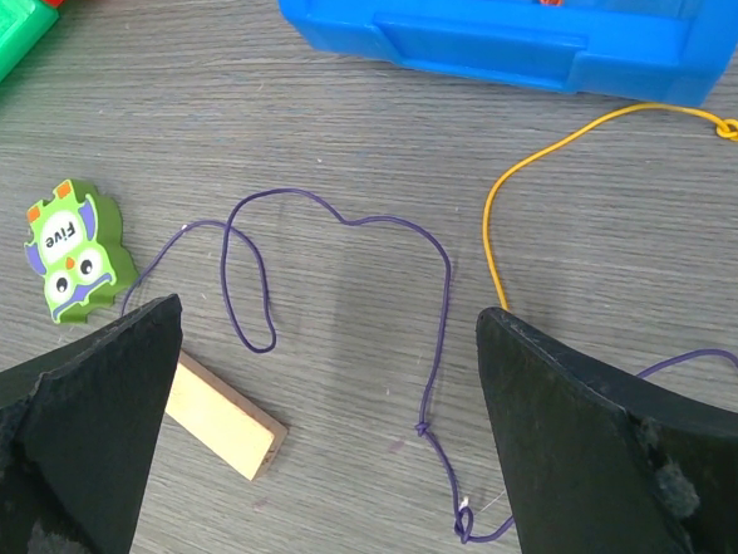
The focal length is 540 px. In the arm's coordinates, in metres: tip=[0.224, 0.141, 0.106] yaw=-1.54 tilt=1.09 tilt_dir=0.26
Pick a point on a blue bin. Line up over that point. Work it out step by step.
Blue bin: pixel (638, 38)
Spot straight below the gripper: (414, 325)
Gap right in the image ~ 0.086 m
Gap up in the image ~ 0.084 m
Image right, in the arm's axes = (cos(yaw), sin(yaw)) = (cos(-1.54), sin(-1.54)) = (0.031, -1.000)
Image up, in the arm's axes = (-sin(yaw), cos(yaw)) = (1.000, 0.031)
Move = gap right * image right + gap up * image up = 0.086 * (0.031, -1.000) + 0.084 * (1.000, 0.031) = (0.087, -0.083) m
Goal = tip + move = (0.224, 0.141) + (0.087, -0.083) = (0.311, 0.058) m
Distance to move = sqrt(0.087**2 + (-0.083)**2) = 0.120 m
Lined up already (within 0.02 m)? 0.120 >= 0.02, so no
